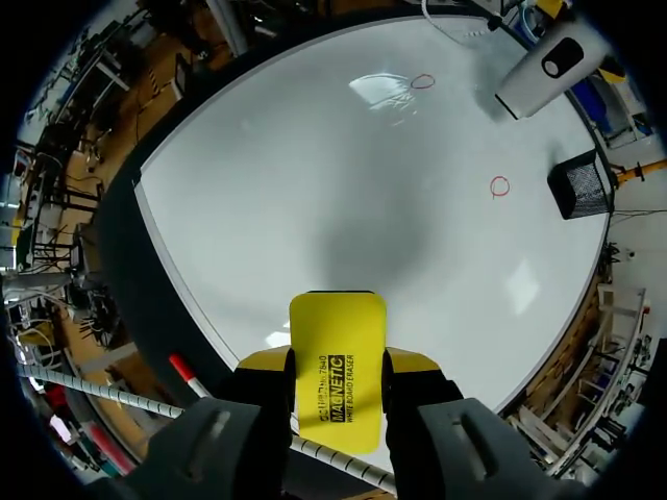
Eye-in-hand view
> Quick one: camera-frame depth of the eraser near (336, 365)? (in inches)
3.8 in
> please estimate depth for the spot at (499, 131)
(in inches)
7.7 in
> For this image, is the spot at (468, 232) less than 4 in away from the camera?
No
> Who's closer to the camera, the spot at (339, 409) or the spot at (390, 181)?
The spot at (339, 409)
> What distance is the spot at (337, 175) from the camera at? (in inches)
7.7 in
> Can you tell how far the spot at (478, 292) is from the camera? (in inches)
7.7 in
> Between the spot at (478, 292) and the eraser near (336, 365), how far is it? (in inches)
7.0 in
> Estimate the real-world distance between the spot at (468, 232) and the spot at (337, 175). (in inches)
5.6 in
